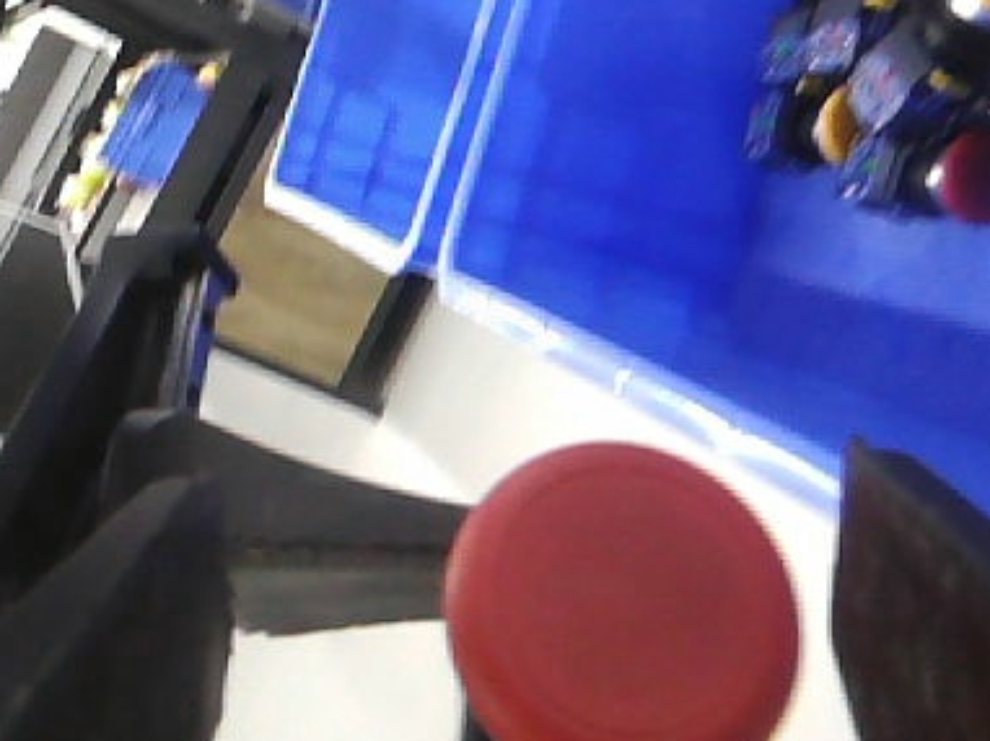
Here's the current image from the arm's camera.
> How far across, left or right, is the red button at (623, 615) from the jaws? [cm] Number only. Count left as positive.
-1.0
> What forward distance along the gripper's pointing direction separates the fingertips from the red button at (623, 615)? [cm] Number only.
1.2
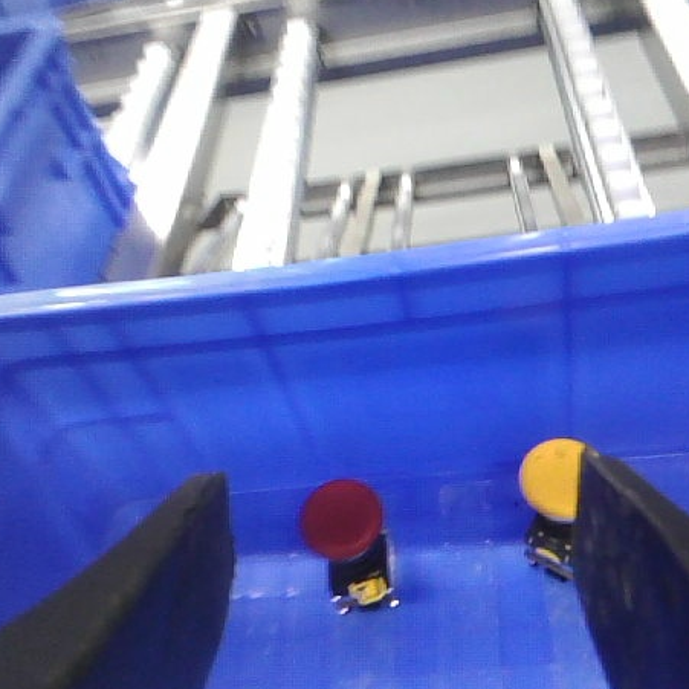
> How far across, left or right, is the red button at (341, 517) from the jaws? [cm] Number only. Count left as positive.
+2.5
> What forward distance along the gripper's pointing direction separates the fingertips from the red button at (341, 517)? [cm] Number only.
18.7
